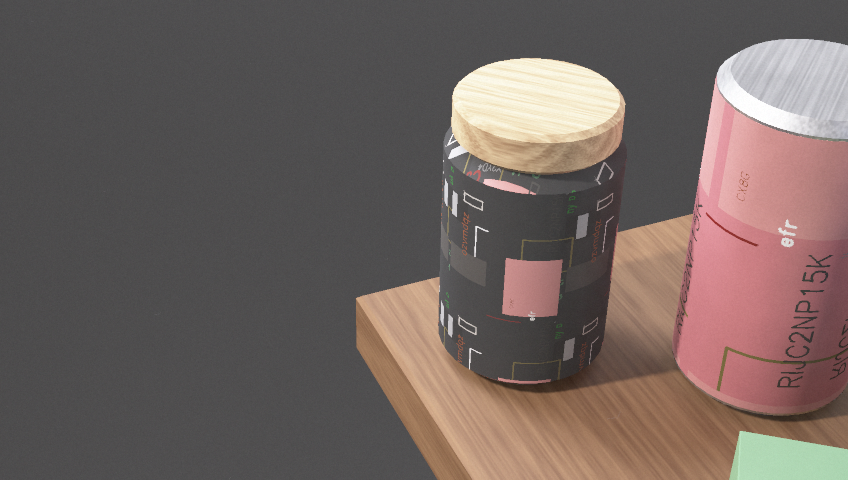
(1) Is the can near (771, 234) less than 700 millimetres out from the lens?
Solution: yes
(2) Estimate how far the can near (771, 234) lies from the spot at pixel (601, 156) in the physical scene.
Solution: approximately 61 millimetres
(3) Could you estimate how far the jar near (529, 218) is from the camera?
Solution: approximately 414 millimetres
